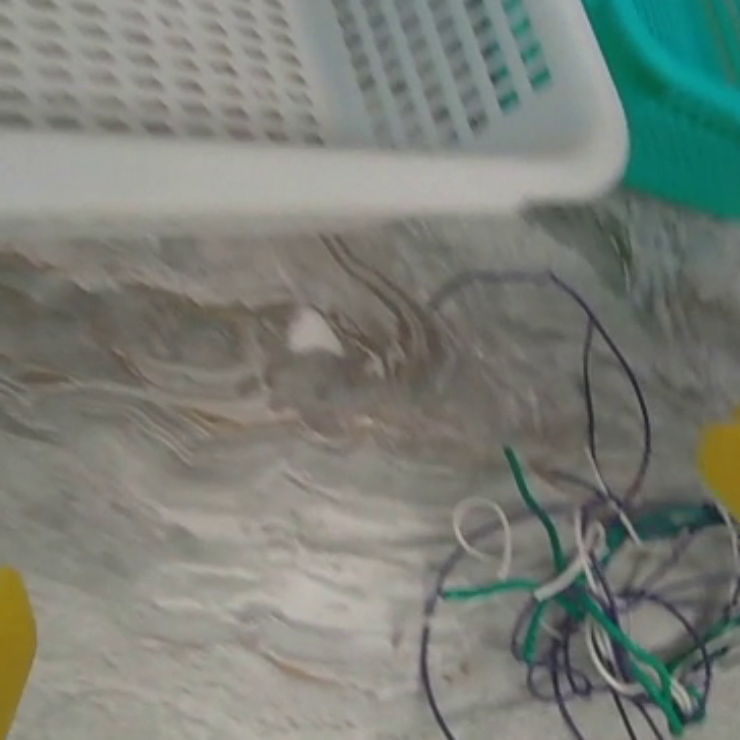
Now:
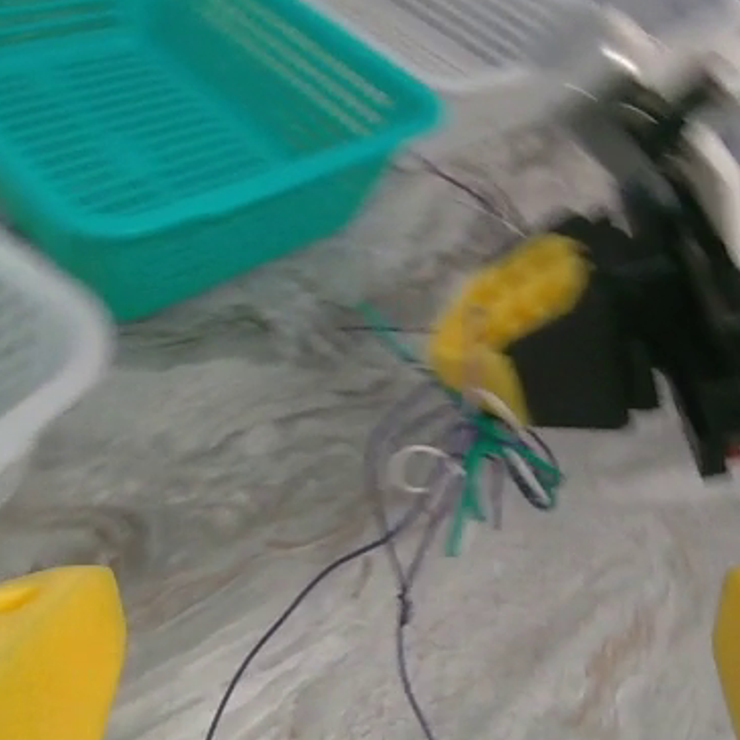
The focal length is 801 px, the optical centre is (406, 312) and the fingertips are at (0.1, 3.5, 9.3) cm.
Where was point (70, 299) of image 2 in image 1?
[607, 97]
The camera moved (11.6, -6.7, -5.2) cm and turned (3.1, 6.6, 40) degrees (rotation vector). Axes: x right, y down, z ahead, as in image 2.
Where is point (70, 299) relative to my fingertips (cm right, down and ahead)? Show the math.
Same point in image 1: (607, 97)
Lens distortion: small
With the camera's turn undone = (607, 97) rotated by (-3.1, -6.6, -40) degrees = (352, 96)
Shift in x = 352 − 70 = 282 px
Pixels from centre = 352 − 406 = -54 px
Depth = (focal length × move right − pixels from centre × move ahead) ÷ shift = (801 × 11.6 − (-54) × (-5.2)) ÷ 282 = (9291.6 − 280.8) ÷ 282 = 9010.8 ÷ 282 = 32.0 cm
Right of the camera = (x − centre x) × depth ÷ focal length = (70 − 406) × 32.0 ÷ 801 = -13.4 cm
Down from the camera = (y − centre y) × depth ÷ focal length = (299 − 312) × 32.0 ÷ 801 = -0.5 cm
Offset = (right, down, depth) − fingertips = (-13.4, -0.5, 32.0) − (0.1, 3.5, 9.3) = (-13.5, -4.0, 22.7) cm
Would the fingertips close on that exact spot? no
